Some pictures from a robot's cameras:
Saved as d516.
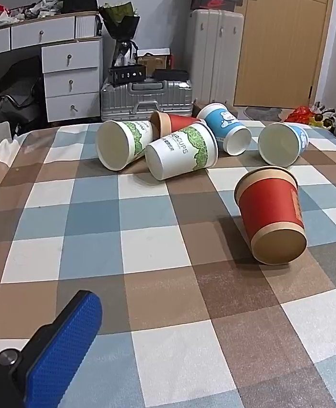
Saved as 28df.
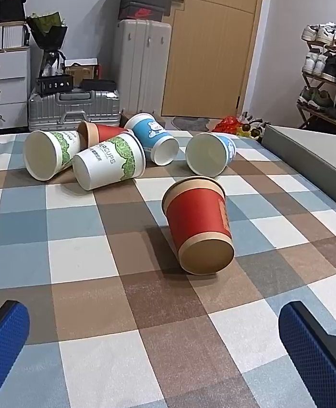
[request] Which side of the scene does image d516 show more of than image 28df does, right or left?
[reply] Left.
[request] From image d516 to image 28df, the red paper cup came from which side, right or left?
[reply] Right.
